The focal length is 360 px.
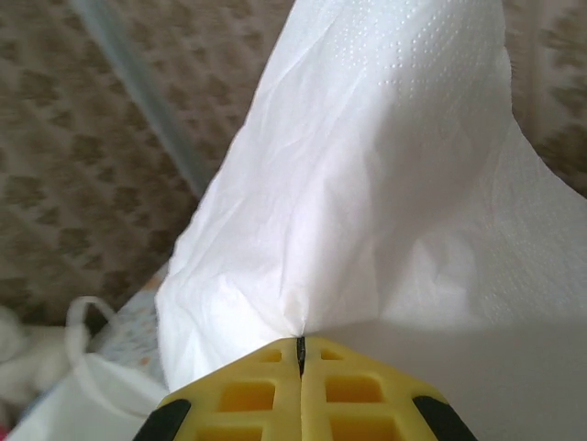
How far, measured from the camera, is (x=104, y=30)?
0.73 m

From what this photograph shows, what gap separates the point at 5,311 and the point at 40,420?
0.19m

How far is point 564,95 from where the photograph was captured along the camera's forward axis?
39.0 cm

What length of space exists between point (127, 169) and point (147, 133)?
0.323ft

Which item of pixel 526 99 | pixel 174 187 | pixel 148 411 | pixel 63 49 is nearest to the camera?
pixel 526 99

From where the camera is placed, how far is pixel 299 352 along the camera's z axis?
0.268 feet

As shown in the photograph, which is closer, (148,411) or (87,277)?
(148,411)

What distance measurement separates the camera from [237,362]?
7.7cm

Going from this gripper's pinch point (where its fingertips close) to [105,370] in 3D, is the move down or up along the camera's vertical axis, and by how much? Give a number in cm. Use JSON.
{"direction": "down", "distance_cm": 24.1}

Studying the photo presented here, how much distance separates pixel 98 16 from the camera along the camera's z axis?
2.335ft

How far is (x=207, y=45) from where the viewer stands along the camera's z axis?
24.97 inches

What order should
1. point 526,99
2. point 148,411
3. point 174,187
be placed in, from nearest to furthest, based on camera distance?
point 526,99 → point 148,411 → point 174,187

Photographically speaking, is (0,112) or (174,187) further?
(174,187)

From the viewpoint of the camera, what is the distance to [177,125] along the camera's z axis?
86.7 cm

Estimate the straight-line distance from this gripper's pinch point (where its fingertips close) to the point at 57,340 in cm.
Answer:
72.2

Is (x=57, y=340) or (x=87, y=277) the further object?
(x=87, y=277)

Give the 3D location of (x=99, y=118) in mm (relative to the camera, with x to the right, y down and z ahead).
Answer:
(-420, -216, 758)

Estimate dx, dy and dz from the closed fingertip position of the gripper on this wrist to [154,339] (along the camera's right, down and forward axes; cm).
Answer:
(-26.8, 18.8, 57.6)

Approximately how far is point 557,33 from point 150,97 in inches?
29.89

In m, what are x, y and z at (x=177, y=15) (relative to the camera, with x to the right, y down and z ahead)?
(-0.209, -0.360, 0.624)

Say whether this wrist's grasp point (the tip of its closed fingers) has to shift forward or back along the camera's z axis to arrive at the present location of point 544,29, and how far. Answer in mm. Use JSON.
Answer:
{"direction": "forward", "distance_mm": 269}

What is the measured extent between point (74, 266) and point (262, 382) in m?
0.83

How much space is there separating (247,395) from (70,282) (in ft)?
2.74

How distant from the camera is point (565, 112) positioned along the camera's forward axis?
0.40m

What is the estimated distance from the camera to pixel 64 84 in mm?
699

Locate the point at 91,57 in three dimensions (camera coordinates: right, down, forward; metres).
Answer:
(-0.422, -0.335, 0.729)

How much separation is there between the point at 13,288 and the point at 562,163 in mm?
927
